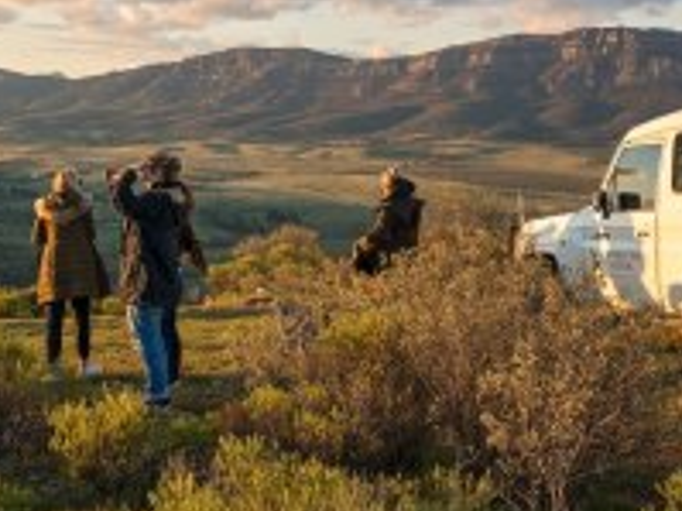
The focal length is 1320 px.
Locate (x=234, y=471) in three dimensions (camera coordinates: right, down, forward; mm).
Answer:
(-482, 971, 6062)

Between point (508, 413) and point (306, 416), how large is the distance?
1284 millimetres

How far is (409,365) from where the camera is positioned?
28.0 feet

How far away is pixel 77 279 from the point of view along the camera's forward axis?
12198 millimetres

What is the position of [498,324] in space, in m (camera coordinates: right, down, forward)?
(0.96, 0.41, 8.16)

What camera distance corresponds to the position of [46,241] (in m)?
12.3

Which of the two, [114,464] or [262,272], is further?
[262,272]

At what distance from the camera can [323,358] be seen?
28.9ft

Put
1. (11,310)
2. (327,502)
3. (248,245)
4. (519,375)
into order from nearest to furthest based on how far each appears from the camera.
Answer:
(327,502), (519,375), (11,310), (248,245)

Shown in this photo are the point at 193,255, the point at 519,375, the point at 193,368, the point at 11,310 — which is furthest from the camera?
the point at 11,310

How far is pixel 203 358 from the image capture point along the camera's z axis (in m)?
14.4

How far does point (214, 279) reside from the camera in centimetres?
2529

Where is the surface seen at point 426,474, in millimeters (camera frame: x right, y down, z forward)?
(496, 1265, 7797)

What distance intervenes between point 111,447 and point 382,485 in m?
2.52

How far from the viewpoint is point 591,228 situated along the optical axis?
13017 mm

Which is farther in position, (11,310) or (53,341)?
(11,310)

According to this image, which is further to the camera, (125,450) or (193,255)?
(193,255)

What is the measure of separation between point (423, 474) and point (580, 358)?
1277mm

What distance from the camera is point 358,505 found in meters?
5.09

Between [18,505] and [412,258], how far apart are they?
4287 mm

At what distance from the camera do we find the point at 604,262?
12817mm

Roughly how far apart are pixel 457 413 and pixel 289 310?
2.71 meters

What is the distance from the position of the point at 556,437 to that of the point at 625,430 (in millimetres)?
650
